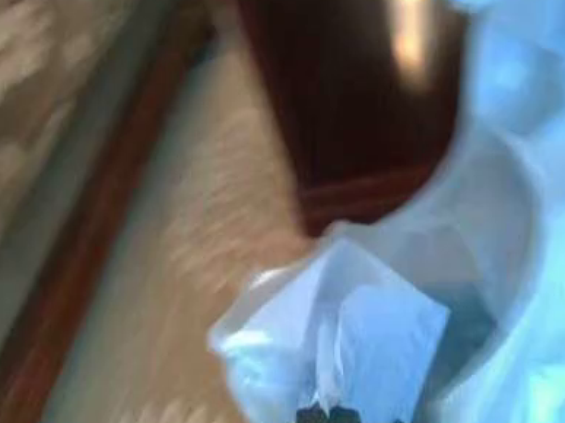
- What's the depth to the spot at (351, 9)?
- About 23 in.
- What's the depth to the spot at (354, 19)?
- About 23 in.
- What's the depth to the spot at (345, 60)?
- About 24 in.
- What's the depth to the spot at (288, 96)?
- About 26 in.
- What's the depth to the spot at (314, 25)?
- About 24 in.
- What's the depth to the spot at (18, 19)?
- About 25 in.
